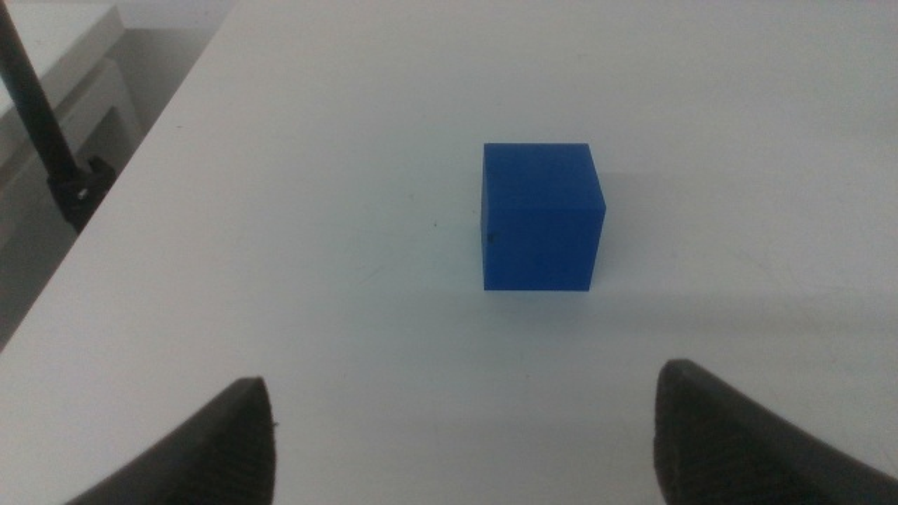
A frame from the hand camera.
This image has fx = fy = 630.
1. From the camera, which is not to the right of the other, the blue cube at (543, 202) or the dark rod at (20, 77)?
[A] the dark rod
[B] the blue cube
A
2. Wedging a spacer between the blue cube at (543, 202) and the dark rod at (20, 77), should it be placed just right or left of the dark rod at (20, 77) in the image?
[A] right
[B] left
A
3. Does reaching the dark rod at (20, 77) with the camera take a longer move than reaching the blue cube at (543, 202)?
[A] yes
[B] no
A
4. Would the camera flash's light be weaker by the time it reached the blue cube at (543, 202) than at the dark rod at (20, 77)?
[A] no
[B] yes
A
